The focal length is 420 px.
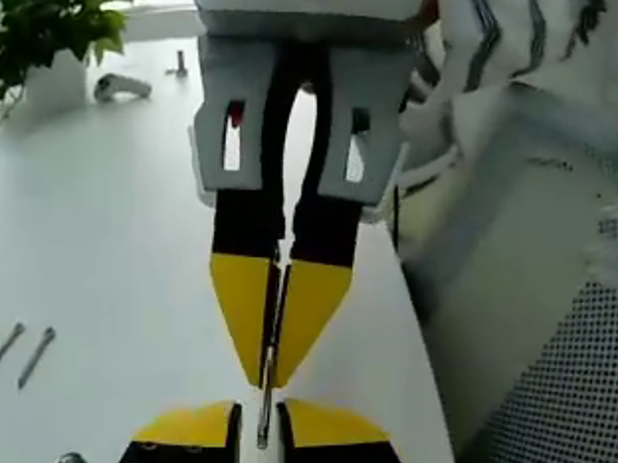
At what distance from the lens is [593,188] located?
8.27 inches

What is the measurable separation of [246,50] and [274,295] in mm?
89

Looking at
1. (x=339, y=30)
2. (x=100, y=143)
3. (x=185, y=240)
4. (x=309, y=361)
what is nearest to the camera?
(x=339, y=30)

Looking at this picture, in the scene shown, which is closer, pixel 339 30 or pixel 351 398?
pixel 339 30

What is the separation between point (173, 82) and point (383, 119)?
0.87 meters

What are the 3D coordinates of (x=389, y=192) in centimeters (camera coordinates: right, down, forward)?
(2.8, -1.3, 14.4)

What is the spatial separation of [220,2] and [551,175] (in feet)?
0.72

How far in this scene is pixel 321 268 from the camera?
5.37 inches

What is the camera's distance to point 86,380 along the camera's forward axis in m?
0.21

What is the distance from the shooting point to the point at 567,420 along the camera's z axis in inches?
6.53

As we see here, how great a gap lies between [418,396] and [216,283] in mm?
148

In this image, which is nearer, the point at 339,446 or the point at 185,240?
the point at 339,446

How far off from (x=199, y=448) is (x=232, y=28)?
13.3 cm

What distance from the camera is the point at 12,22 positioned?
0.57 meters

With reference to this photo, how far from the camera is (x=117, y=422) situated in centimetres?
19.2

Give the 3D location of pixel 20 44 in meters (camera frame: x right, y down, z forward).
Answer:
(-0.537, -0.359, 0.598)

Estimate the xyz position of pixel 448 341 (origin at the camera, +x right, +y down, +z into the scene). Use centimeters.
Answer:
(10.5, 8.1, 29.2)

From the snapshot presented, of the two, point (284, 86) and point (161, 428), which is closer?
point (161, 428)

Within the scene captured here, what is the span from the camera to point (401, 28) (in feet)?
0.42

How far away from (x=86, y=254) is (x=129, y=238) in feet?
0.14

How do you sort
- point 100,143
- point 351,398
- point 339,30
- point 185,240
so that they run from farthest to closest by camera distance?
point 100,143
point 185,240
point 351,398
point 339,30

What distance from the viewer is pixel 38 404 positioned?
19.1 centimetres

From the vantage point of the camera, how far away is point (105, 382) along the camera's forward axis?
0.21m
